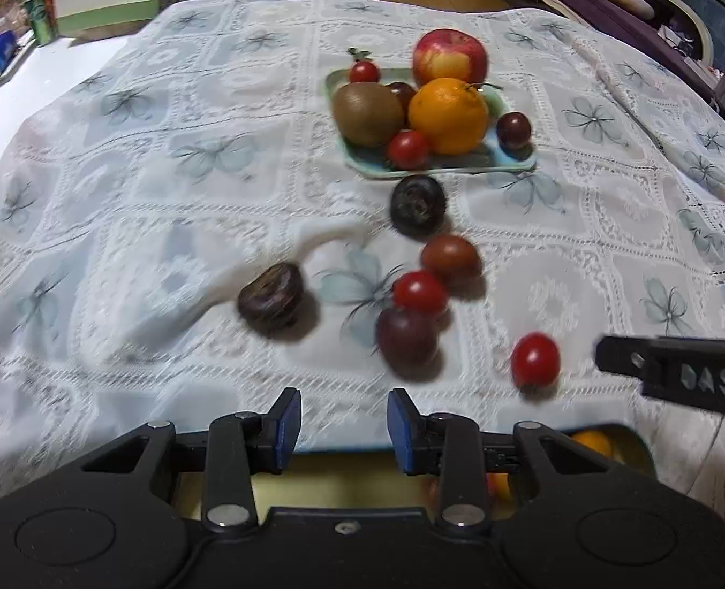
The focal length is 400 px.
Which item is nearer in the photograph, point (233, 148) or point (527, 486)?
point (527, 486)

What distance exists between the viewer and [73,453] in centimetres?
17.2

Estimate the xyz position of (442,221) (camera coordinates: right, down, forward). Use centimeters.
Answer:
(5.9, -5.4, 28.9)

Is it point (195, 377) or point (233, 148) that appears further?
point (233, 148)

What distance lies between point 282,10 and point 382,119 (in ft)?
1.204

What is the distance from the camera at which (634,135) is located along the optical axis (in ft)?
1.263

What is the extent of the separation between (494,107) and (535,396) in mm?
301

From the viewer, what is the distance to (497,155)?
1.164ft

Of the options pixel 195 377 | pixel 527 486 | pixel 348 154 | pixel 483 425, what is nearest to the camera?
pixel 527 486

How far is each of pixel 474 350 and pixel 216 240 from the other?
0.606 ft

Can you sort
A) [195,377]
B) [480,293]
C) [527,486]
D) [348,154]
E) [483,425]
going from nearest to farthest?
1. [527,486]
2. [195,377]
3. [483,425]
4. [480,293]
5. [348,154]

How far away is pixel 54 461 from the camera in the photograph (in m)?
0.161

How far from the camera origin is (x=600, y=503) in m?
0.056

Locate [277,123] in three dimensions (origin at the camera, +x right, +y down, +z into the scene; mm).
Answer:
(-73, -150, 322)

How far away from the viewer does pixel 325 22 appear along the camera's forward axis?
45.6cm

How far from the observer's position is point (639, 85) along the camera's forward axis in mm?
489

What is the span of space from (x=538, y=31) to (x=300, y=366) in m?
0.784

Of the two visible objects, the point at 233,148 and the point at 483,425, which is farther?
the point at 233,148

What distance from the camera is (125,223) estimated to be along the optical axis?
0.251 m

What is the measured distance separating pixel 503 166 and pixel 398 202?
123mm

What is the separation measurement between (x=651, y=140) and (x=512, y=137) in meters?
0.339

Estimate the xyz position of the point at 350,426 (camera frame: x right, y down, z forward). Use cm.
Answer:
(-0.6, 7.3, 21.2)

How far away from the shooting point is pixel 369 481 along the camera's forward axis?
0.207m
